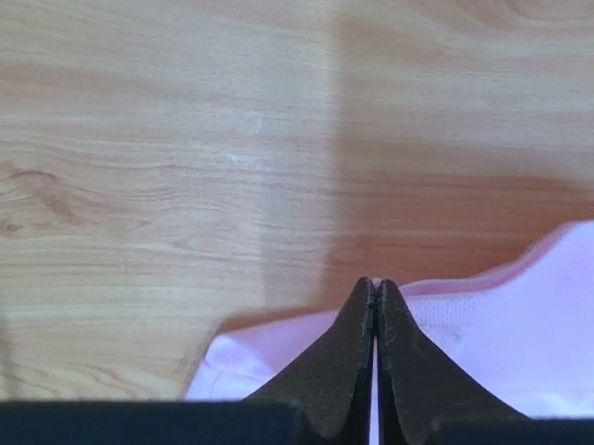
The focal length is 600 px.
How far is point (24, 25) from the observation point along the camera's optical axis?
0.189m

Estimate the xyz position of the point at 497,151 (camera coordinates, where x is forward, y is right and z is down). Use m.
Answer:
(0.190, 0.066, -0.024)

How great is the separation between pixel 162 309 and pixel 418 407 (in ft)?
0.536

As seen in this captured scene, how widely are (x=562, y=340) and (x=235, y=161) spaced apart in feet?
0.435

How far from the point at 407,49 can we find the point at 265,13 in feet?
0.145

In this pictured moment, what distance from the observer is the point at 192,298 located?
22.2 centimetres

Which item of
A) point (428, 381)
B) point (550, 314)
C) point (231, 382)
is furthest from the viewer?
point (231, 382)

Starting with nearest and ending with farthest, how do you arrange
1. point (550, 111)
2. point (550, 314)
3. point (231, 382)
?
point (550, 111), point (550, 314), point (231, 382)

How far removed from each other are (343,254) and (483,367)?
0.068 metres

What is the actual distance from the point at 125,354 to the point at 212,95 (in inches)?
4.15

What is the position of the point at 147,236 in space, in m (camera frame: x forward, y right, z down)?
(0.213, -0.050, 0.005)

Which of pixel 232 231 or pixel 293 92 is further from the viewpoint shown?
pixel 232 231

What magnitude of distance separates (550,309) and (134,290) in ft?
0.489

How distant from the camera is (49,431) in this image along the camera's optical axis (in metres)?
0.034

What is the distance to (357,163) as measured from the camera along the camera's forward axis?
7.72 inches

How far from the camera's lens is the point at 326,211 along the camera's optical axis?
20.4 centimetres

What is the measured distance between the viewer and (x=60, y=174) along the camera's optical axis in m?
0.207

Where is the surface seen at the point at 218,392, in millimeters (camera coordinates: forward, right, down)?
(235, -29, 65)

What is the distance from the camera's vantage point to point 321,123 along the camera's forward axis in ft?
0.631

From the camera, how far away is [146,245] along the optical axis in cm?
21.5

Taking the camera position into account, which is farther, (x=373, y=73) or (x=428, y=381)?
(x=373, y=73)

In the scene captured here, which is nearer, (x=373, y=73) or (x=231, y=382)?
(x=373, y=73)

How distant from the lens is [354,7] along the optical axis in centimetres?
17.7
